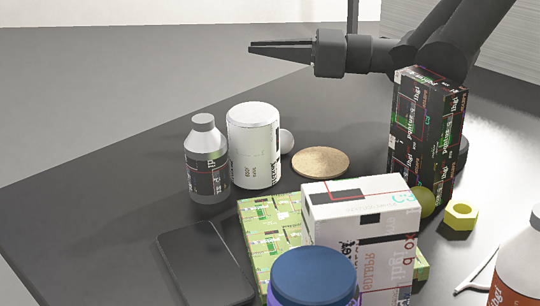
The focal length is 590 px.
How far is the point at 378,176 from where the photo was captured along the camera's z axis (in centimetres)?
58.6

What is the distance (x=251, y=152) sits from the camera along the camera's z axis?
2.682 ft

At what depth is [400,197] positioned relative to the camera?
21.83 inches

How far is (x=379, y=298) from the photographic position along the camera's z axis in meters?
0.593

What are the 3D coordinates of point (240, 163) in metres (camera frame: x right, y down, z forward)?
(-0.042, 0.015, 0.833)

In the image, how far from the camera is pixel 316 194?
1.844 ft

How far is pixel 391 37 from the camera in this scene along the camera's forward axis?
4.439 feet

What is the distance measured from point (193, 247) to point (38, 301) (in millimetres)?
192

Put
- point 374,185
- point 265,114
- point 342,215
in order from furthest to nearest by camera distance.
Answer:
point 265,114 → point 374,185 → point 342,215

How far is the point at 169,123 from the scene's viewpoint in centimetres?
103.9

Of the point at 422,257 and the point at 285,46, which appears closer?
the point at 422,257

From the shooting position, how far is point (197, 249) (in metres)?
0.736

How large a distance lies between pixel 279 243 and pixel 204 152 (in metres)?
0.162

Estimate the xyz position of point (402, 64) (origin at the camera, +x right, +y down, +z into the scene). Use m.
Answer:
(0.209, -0.141, 0.939)

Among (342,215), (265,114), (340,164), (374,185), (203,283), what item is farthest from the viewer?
(340,164)

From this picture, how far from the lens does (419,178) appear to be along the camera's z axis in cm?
80.5

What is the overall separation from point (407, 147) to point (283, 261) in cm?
36.4

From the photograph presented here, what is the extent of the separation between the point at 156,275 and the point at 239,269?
10.1 centimetres

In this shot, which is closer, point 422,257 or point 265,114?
point 422,257

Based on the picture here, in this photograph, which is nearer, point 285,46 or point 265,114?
point 265,114

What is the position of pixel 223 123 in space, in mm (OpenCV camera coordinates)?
(-81, -50, 1031)

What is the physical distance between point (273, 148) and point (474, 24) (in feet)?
1.017

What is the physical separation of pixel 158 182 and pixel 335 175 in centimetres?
26.3
